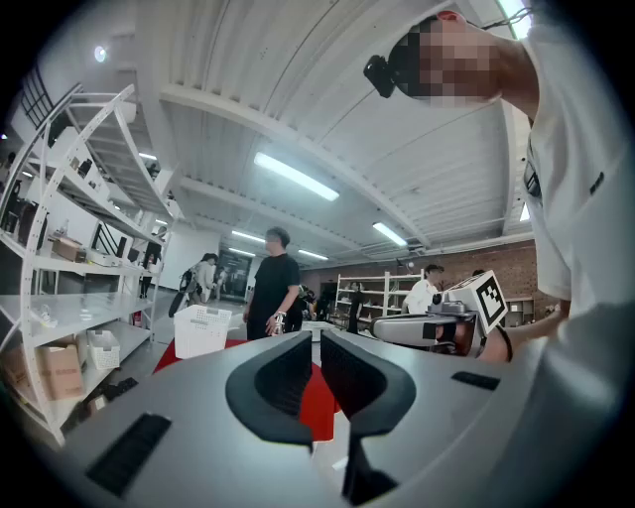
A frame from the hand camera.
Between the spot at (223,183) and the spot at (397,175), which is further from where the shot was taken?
spot at (223,183)
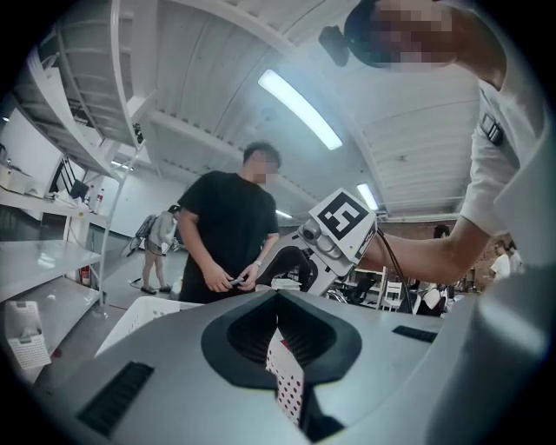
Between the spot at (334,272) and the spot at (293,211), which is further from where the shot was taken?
spot at (293,211)
